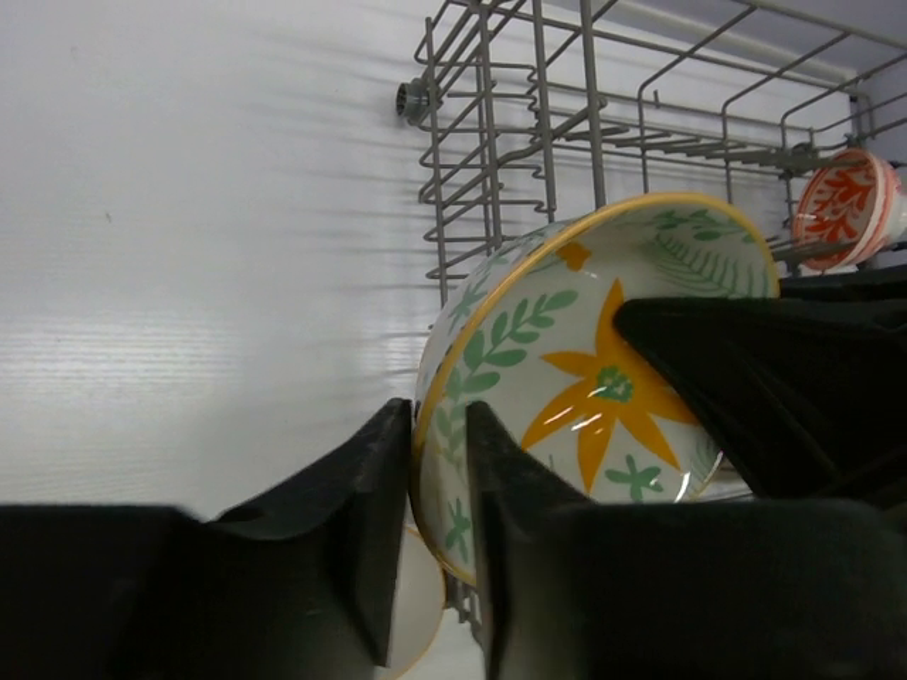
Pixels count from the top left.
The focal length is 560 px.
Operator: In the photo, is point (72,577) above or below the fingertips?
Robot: below
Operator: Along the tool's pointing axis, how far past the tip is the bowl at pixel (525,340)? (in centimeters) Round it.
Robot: 3 cm
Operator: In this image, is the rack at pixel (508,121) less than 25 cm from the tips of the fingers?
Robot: no
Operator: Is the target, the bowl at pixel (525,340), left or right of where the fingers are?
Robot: right
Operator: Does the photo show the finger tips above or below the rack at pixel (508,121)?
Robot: below
